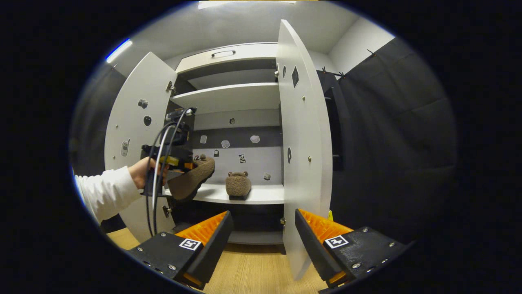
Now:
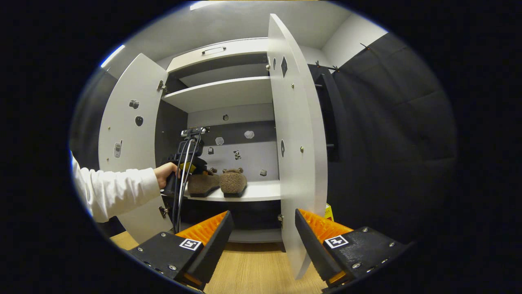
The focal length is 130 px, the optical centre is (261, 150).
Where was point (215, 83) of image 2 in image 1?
[224, 88]
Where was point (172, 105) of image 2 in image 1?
[180, 106]
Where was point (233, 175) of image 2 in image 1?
[239, 178]
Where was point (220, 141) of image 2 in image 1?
[226, 144]
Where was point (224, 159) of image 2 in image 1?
[229, 162]
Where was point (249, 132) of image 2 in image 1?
[255, 136]
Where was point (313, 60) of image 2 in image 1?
[319, 66]
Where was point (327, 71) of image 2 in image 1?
[333, 77]
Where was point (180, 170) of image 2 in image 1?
moved
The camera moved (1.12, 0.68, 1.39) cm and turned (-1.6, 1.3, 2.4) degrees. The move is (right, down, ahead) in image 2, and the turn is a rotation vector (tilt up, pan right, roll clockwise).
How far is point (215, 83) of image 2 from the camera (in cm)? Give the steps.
In image 1: (224, 88)
Lens distortion: too large to triangulate
Depth by eye ≈ 43.6 cm
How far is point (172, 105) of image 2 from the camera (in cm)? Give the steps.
In image 1: (180, 106)
Lens distortion: too large to triangulate
Depth by eye ≈ 51.8 cm
